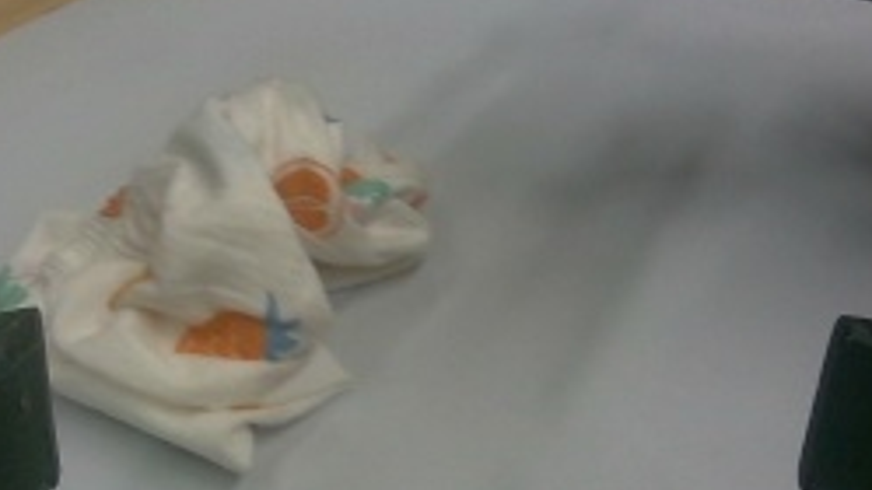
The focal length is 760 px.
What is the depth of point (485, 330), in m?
0.263
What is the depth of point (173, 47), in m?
0.395
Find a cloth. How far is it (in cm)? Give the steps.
Pixel: (173, 281)
Edge pixels: (143, 169), (328, 393)
Apparent span = sqrt((328 - 143)^2 + (393 - 169)^2) = 291 px
Real span: about 9.1 cm
Distance from the camera = focal length * real span / apparent span = 760 * 9.1 / 291 = 23.8 cm
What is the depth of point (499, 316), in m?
0.268
